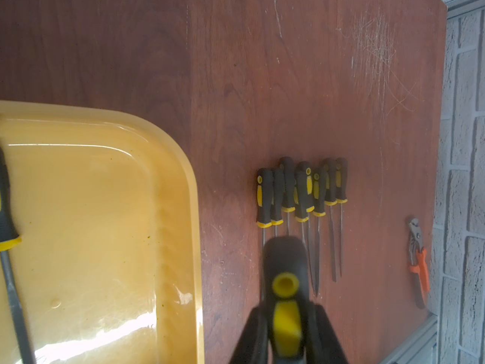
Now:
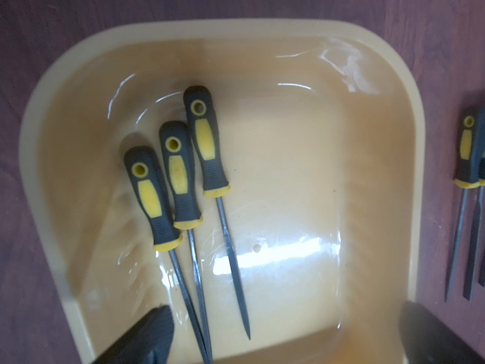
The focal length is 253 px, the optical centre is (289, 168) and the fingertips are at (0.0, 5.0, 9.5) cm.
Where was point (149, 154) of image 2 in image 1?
out of view
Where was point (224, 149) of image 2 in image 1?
[18, 202]
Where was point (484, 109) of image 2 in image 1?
[267, 171]
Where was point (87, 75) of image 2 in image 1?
out of view
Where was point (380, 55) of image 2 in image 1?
[162, 142]
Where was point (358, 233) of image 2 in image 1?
[170, 273]
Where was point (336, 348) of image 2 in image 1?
out of view
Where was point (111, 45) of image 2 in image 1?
out of view
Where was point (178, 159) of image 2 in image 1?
out of view
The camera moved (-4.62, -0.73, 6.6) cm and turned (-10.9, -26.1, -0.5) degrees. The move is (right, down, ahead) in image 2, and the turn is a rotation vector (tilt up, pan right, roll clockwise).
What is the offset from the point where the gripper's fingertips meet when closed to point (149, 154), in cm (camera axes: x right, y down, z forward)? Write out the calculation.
Match in image 1: out of view, so can't triangulate
Estimated depth ≈ 14.3 cm
Right of the camera = (x - centre x) × depth / focal length = (149 - 289) × 14.3 / 253 = -7.9 cm
Down from the camera = (y - centre y) × depth / focal length = (154 - 168) × 14.3 / 253 = -0.8 cm
From the fingertips = (right, down, depth) - fingertips = (-7.9, -0.8, 14.3) - (0.0, 5.0, 9.5) = (-7.9, -5.8, 4.8) cm
Between the fingers? no
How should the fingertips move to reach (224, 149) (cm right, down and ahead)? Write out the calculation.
Match in image 1: (18, 202)
Lens distortion: small
Corrected for the turn = (18, 202) rotated by (10.9, 26.1, 0.5) degrees = (193, 149)
Shift in x = 193 - 224 = -31 px
Pixels from centre = 193 - 289 = -96 px
Depth = (focal length × move right - pixels from centre × move ahead) / shift = (253 × (-4.62) - (-96) × 6.6) / (-31) = (-1168.86 - (-633.6)) / (-31) = -535.26 / (-31) = 17.3 cm
Right of the camera = (x - centre x) × depth / focal length = (224 - 289) × 17.3 / 253 = -4.4 cm
Down from the camera = (y - centre y) × depth / focal length = (149 - 168) × 17.3 / 253 = -1.3 cm
From the fingertips = (right, down, depth) - fingertips = (-4.4, -1.3, 17.3) - (0.0, 5.0, 9.5) = (-4.4, -6.3, 7.8) cm
Between the fingers? no
